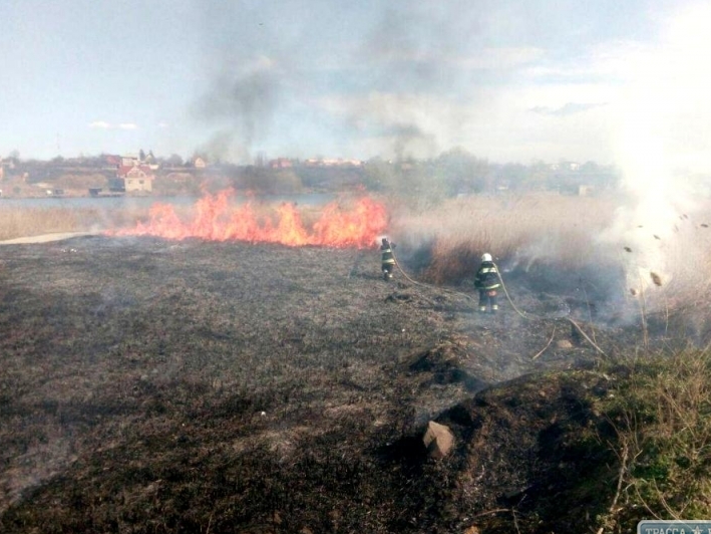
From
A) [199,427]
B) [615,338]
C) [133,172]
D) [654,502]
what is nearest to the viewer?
[654,502]

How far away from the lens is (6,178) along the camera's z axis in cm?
6816

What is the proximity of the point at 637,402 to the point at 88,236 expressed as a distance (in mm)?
27632

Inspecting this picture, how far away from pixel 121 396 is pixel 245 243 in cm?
1741

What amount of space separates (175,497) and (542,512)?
298 cm

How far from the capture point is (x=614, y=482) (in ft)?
12.6

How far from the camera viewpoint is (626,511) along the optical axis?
3.45 m

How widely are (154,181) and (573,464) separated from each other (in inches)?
2329

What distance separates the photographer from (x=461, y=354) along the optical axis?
8.16m

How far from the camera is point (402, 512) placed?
4.38 metres

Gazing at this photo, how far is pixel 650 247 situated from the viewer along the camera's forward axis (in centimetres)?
1106

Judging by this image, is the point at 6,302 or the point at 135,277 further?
the point at 135,277

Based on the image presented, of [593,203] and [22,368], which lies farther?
[593,203]

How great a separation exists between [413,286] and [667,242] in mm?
5912

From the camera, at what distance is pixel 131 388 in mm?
7329

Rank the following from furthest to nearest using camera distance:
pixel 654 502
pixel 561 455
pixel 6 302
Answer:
pixel 6 302
pixel 561 455
pixel 654 502

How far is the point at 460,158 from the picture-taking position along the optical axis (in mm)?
29412

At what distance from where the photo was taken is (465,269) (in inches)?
616

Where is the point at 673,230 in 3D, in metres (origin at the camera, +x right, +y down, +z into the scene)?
(6.37, -0.73, 10.92)

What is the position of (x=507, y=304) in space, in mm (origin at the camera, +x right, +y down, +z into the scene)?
(3358, 829, 12006)

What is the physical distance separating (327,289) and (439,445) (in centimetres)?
887

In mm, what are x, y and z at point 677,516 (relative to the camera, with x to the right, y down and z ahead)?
(1862, 1441, 3131)
